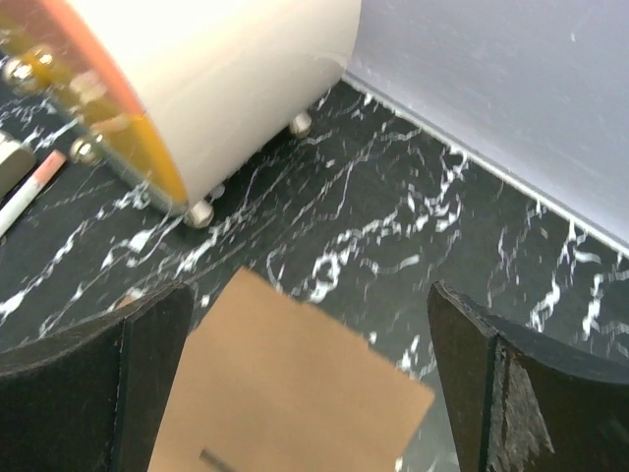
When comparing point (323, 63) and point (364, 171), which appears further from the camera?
point (364, 171)

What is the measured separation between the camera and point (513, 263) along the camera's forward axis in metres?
0.36

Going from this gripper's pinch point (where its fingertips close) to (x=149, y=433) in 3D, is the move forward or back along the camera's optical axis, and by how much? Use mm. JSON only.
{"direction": "back", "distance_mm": 34}

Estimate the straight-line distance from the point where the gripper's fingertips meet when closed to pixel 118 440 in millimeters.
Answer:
72

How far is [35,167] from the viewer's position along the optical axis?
39.3 cm

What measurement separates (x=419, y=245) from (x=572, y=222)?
143 mm

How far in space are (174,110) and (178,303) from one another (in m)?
0.11

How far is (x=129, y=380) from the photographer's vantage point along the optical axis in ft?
0.34

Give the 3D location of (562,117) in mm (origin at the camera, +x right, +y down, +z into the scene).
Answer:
(201, -96, 336)

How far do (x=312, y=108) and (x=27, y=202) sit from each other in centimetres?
26.9

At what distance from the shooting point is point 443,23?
348 millimetres

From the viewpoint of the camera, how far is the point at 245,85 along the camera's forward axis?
0.24 meters

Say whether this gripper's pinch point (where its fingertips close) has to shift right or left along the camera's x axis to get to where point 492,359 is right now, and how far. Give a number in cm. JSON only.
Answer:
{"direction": "right", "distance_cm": 4.2}

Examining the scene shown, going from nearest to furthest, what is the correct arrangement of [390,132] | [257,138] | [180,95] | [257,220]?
[180,95] → [257,138] → [257,220] → [390,132]

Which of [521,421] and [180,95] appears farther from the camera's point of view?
[180,95]

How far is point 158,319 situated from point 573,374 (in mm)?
102

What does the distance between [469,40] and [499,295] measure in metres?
0.21

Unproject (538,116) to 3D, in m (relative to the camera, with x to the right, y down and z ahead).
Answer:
(0.188, -0.100, 0.350)

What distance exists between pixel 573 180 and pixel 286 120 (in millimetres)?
258

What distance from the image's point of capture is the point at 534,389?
0.07 meters

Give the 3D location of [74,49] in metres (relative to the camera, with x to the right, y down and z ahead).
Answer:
(-0.102, -0.079, 0.183)

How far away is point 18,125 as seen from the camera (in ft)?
1.36

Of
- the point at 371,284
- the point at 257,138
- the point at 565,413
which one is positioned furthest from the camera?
the point at 371,284

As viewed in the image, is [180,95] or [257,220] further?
[257,220]

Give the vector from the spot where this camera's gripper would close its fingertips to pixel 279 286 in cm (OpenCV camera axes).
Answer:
(-2.5, 2.2, 19.9)

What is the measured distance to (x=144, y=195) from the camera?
383 millimetres

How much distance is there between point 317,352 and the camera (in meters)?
0.33
